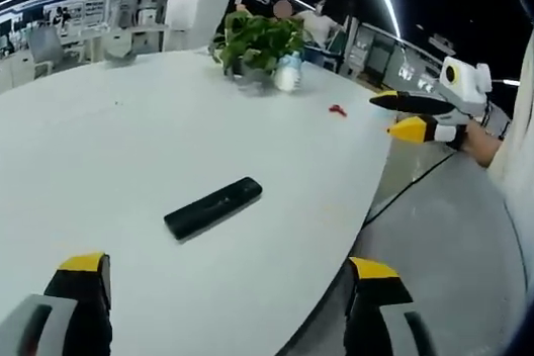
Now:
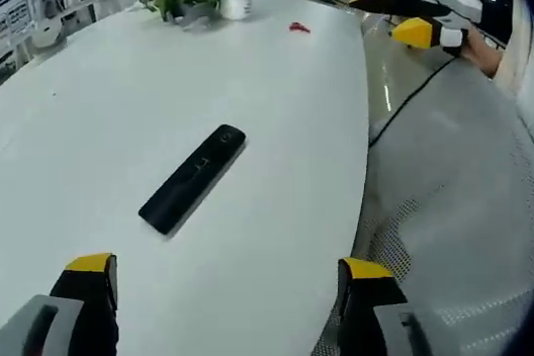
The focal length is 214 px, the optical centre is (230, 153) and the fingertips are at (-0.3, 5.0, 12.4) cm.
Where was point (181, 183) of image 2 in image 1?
[203, 208]
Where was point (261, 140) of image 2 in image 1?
[275, 196]
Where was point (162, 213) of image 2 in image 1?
[182, 223]
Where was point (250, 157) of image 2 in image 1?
[263, 206]
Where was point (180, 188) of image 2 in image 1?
[201, 211]
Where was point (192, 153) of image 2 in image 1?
[217, 190]
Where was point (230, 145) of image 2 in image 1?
[248, 193]
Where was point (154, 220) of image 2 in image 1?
[174, 226]
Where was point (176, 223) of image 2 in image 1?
[191, 233]
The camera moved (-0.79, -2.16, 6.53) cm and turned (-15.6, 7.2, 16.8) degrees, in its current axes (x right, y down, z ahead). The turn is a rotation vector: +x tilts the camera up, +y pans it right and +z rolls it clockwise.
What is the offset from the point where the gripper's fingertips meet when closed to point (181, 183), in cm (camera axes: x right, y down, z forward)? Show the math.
Match in image 1: (203, 208)
Lens distortion: small
With the camera's turn undone = (203, 208) rotated by (15.6, -7.2, -16.8) degrees = (185, 159)
Disparity in y = 159 - 183 = -24 px
Pixels from centre = 159 - 153 = 6 px
Depth = (focal length * move down - pixels from centre * move ahead) / disparity = (214 * (-2.16) - 6 * 6.53) / (-24) = (-462.24 - 39.18) / (-24) = -501.42 / (-24) = 20.9 cm
Right of the camera = (x - centre x) * depth / focal length = (181 - 230) * 20.9 / 214 = -4.8 cm
Down from the camera = (y - centre y) * depth / focal length = (183 - 153) * 20.9 / 214 = 2.9 cm
From the fingertips = (right, down, depth) - fingertips = (-4.8, 2.9, 20.9) - (-0.3, 5.0, 12.4) = (-4.5, -2.1, 8.5) cm
Would closing now pinch that exact spot? no
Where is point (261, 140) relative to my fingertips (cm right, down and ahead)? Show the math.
Match in image 1: (275, 196)
Lens distortion: too large to triangulate
Estimated depth ~ 27.0 cm
Right of the camera ~ 4.0 cm
Down from the camera ~ -1.8 cm
From the fingertips = (right, down, depth) - fingertips = (4.0, -1.8, 27.0) - (-0.3, 5.0, 12.4) = (4.3, -6.8, 14.6) cm
Would closing now pinch that exact spot? no
